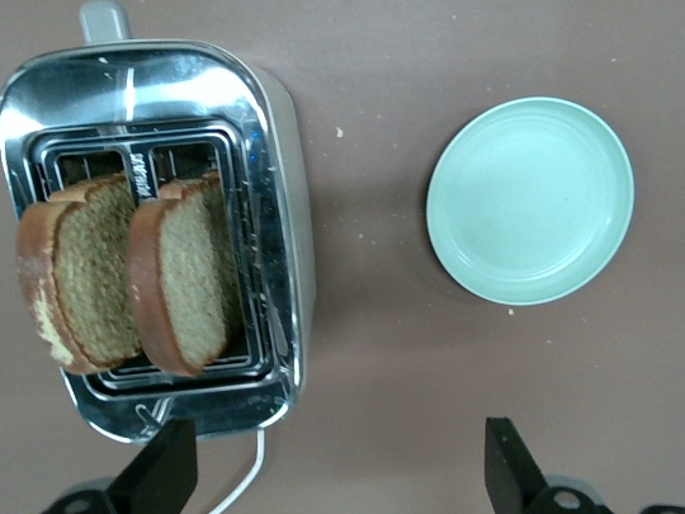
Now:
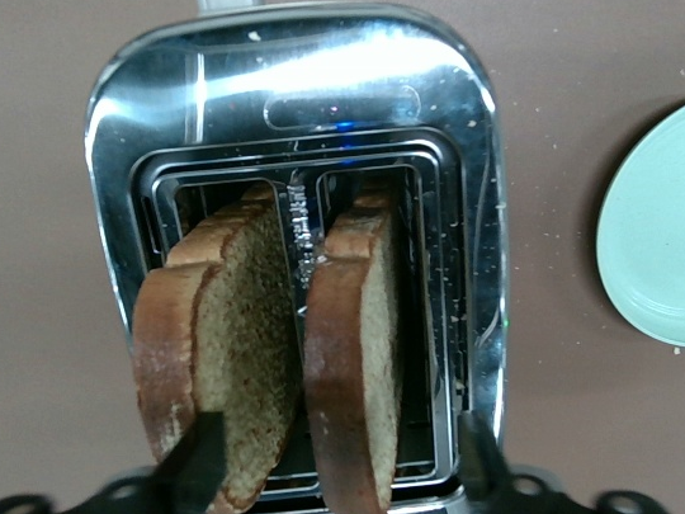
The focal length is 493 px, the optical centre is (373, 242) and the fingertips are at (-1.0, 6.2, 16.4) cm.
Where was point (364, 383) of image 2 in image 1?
[163, 270]
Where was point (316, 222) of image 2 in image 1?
[151, 179]
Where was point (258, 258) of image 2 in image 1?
[122, 208]
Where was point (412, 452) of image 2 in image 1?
[235, 349]
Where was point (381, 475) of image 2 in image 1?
[188, 341]
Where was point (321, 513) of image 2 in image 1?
[171, 391]
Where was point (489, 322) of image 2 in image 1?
[273, 249]
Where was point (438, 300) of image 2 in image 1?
[236, 232]
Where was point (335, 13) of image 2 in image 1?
[153, 46]
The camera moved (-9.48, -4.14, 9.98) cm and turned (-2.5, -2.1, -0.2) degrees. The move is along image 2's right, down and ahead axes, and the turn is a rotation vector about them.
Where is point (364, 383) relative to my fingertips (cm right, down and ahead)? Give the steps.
In image 1: (163, 270)
Lens distortion: small
Without the rotation = (163, 270) rotated by (2.5, 2.1, 0.2) degrees = (184, 248)
Shift in x = 184 - 364 = -180 px
Pixels from centre = 184 - 373 = -189 px
Depth = (focal length · move right - pixels from centre · move ahead) / shift = (493 · (-9.48) - (-189) · 9.98) / (-180) = (-4673.64 - (-1886.22)) / (-180) = -2787.42 / (-180) = 15.5 cm
Right of the camera = (x - centre x) · depth / focal length = (364 - 373) · 15.5 / 493 = -0.3 cm
Down from the camera = (y - centre y) · depth / focal length = (383 - 242) · 15.5 / 493 = 4.4 cm
From the fingertips = (right, down, depth) - fingertips = (-0.3, 4.4, 15.5) - (-1.0, 6.2, 16.4) = (0.7, -1.8, -0.9) cm
Between the fingers? no
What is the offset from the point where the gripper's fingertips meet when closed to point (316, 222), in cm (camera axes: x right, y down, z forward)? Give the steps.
In image 1: (151, 179)
Lens distortion: small
Without the rotation = (151, 179) rotated by (2.5, 2.1, 0.2) degrees = (171, 157)
Shift in x = 171 - 316 = -145 px
Pixels from centre = 171 - 373 = -202 px
Depth = (focal length · move right - pixels from centre · move ahead) / shift = (493 · (-9.48) - (-202) · 9.98) / (-145) = (-4673.64 - (-2015.96)) / (-145) = -2657.68 / (-145) = 18.3 cm
Right of the camera = (x - centre x) · depth / focal length = (316 - 373) · 18.3 / 493 = -2.1 cm
Down from the camera = (y - centre y) · depth / focal length = (222 - 242) · 18.3 / 493 = -0.7 cm
From the fingertips = (right, down, depth) - fingertips = (-2.1, -0.7, 18.3) - (-1.0, 6.2, 16.4) = (-1.1, -6.9, 1.9) cm
Between the fingers? no
